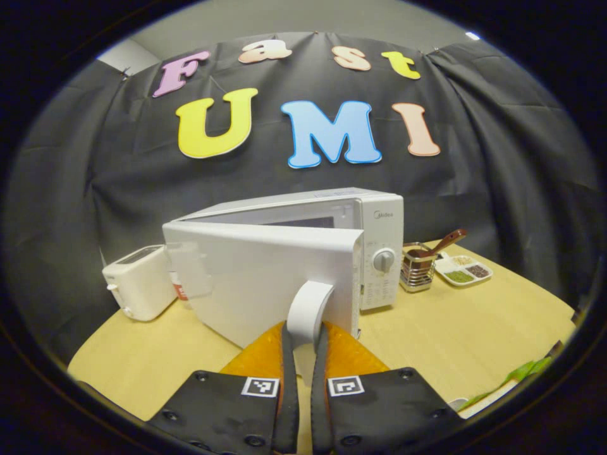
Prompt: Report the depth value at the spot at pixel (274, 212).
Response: 33.0 centimetres

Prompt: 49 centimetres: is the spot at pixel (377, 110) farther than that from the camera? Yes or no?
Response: Yes

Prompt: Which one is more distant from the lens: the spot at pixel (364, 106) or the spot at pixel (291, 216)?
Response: The spot at pixel (364, 106)

